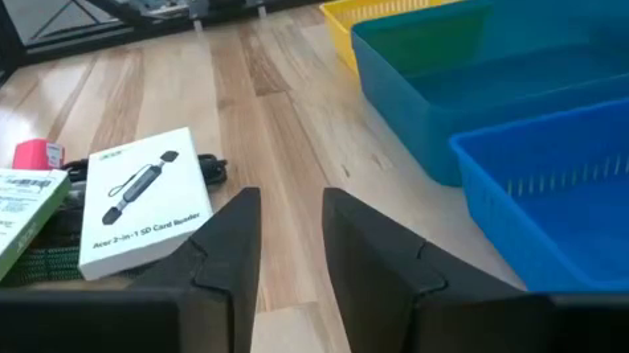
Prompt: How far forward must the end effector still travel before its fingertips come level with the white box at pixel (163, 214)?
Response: 14.3 centimeters

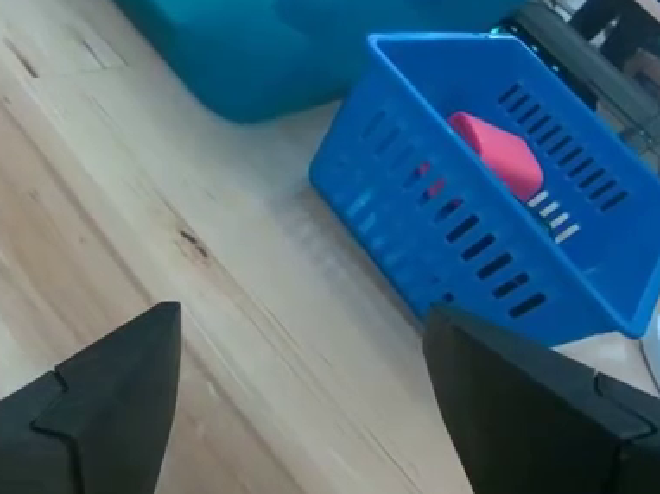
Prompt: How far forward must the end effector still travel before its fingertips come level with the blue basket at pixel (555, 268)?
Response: 4.1 centimeters

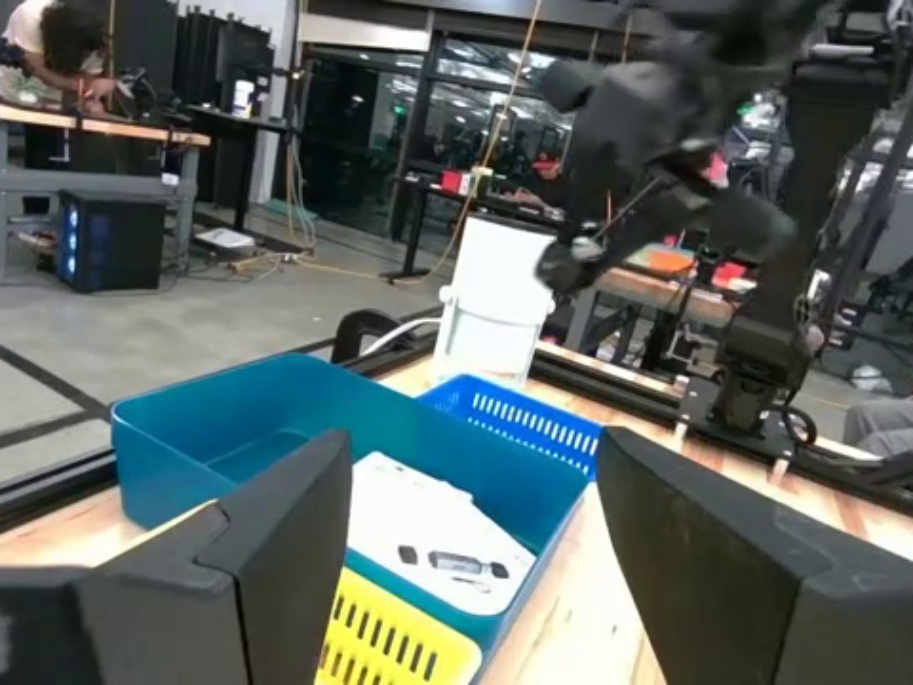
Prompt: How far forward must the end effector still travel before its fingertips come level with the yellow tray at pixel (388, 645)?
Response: 11.4 centimeters

